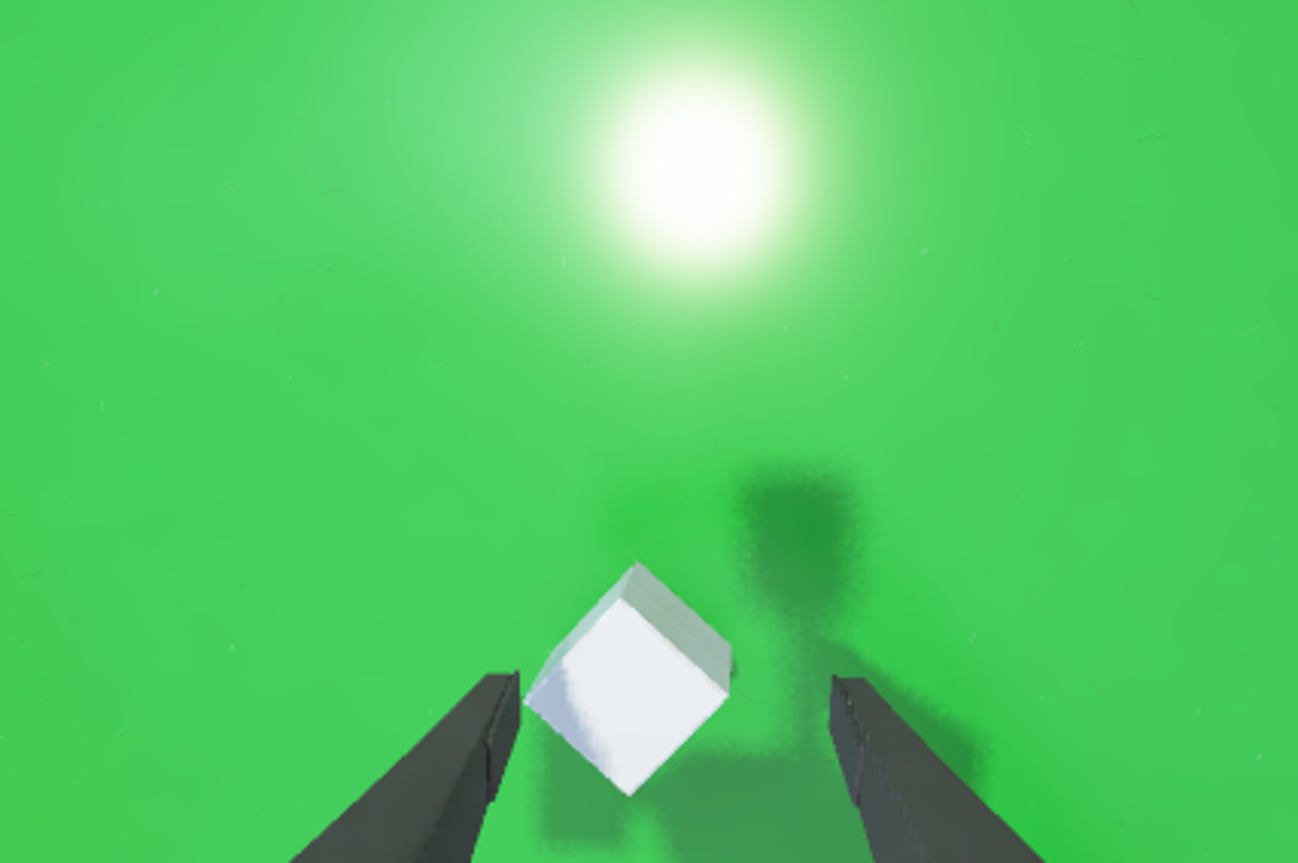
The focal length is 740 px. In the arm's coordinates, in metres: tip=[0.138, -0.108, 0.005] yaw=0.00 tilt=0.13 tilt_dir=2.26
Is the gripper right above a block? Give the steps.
Block: at (633, 679)
Spot straight below the gripper: (693, 603)
Offset right in the picture ≈ -0.015 m
Offset up in the picture ≈ -0.009 m
Picture right, in the arm's axes = (cos(yaw), sin(yaw)) = (cos(0.00), sin(0.00)) = (1.000, 0.000)
Picture up, in the arm's axes = (-sin(yaw), cos(yaw)) = (0.000, 1.000)
Move = offset right * picture right + offset up * picture up = -0.015 * (1.000, 0.000) + (-0.009) * (0.000, 1.000) = (-0.015, -0.009) m
New position = tip + move = (0.138, -0.108) + (-0.015, -0.009) = (0.123, -0.117) m
Distance to move = sqrt((-0.015)^2 + (-0.009)^2) = 0.017 m
Lined up (within 0.02 m)? 0.017 < 0.02, so yes
